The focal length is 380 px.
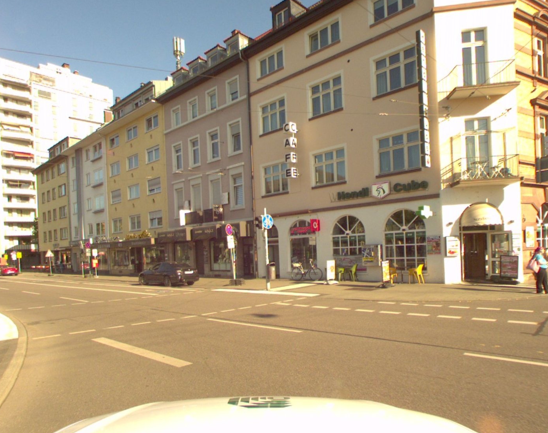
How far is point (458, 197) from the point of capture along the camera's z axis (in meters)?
16.8

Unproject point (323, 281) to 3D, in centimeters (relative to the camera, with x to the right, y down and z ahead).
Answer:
(231, 310, 1810)

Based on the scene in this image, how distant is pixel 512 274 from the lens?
1593cm

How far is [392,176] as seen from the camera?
1863cm

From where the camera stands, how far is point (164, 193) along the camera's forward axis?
31.6 meters

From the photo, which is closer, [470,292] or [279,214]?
[470,292]

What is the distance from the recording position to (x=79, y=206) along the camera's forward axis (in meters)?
42.6

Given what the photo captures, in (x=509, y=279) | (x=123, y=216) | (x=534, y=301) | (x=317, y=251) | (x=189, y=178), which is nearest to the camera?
(x=534, y=301)

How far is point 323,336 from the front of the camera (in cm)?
670

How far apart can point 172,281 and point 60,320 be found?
12.7 meters

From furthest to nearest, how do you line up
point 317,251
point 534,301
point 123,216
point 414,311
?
point 123,216, point 317,251, point 534,301, point 414,311

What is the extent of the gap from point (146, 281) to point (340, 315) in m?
19.8

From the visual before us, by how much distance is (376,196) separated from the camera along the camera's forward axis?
19.2m

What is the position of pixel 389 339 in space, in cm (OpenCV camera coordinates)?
(191, 205, 634)

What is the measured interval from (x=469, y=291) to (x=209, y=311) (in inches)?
350

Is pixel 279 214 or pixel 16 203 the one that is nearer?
pixel 279 214

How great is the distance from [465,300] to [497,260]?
7.08 meters

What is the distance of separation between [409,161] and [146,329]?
48.2 ft

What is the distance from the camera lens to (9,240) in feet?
238

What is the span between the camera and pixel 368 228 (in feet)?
63.4

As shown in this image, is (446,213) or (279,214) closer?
(446,213)

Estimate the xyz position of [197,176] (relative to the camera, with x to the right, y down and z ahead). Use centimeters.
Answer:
(-588, -293, 2866)

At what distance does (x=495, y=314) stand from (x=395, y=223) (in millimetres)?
14423
